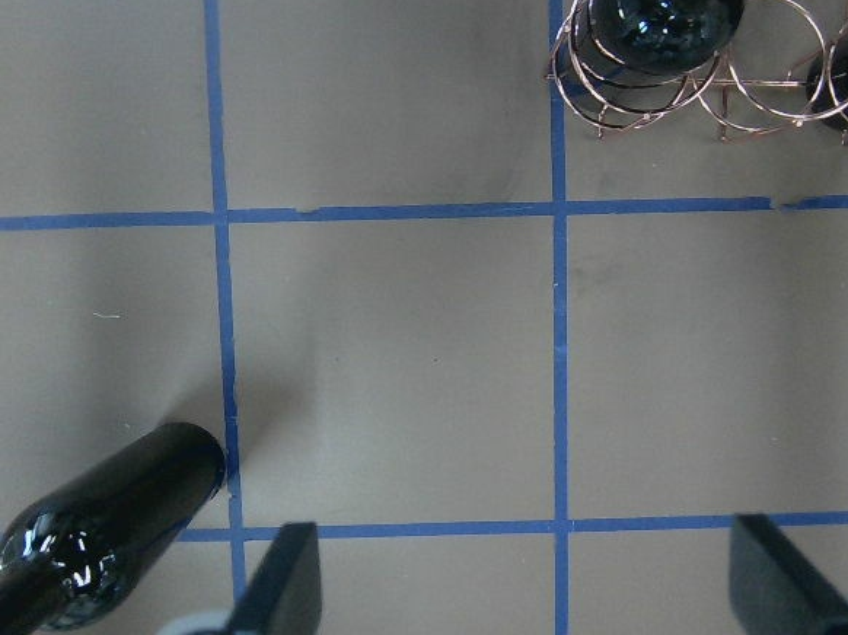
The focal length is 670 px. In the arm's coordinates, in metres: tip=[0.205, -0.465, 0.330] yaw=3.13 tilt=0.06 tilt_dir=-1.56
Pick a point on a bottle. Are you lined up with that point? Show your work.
Bottle: at (79, 548)
Where the gripper would land: (488, 348)
Gap right in the image ≈ -0.209 m
Gap up in the image ≈ -0.076 m
Image right, in the arm's axes = (cos(yaw), sin(yaw)) = (cos(3.13), sin(3.13)) = (-1.000, 0.012)
Image up, in the arm's axes = (-sin(yaw), cos(yaw)) = (-0.012, -1.000)
Move = gap right × image right + gap up × image up = -0.209 × (-1.000, 0.012) + (-0.076) × (-0.012, -1.000) = (0.210, 0.073) m
Goal = tip + move = (0.205, -0.465) + (0.210, 0.073) = (0.415, -0.392) m
Distance to move = √(0.210² + 0.073²) = 0.222 m
Lined up (within 0.02 m)? 0.222 ≥ 0.02, so no
